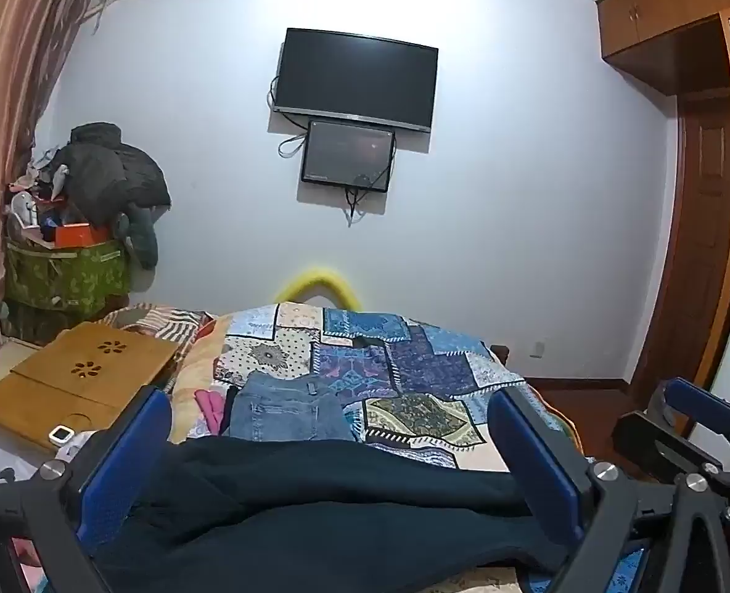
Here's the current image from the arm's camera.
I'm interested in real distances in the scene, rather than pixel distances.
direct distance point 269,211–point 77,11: 165.8 centimetres
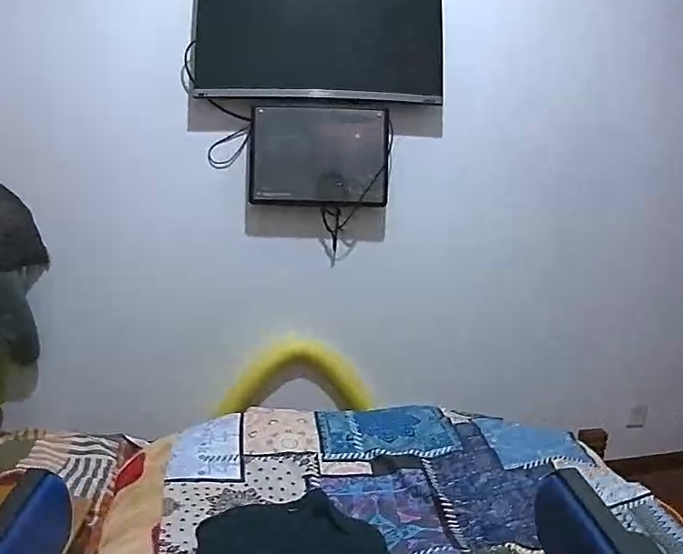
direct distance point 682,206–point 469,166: 86.7 centimetres
